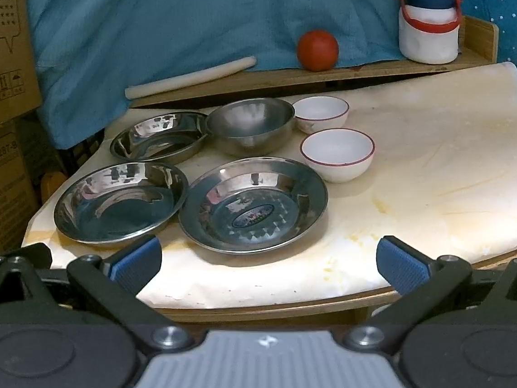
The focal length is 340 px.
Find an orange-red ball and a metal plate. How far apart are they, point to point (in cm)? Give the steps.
Orange-red ball: at (316, 45), depth ≈ 51.1 cm
Metal plate: at (256, 205), depth ≈ 37.6 cm
Offset in the image plane ≈ 24.9 cm
Depth offset = 51.1 − 37.6 = 13.5 cm
Distance = √(offset in the image plane² + depth offset²) = √(24.9² + 13.5²) = 28.3 cm
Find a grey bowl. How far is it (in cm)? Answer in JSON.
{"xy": [175, 137], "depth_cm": 51.4}
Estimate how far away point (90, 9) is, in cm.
33.1
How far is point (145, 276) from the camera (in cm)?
10.6
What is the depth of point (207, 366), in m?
0.047
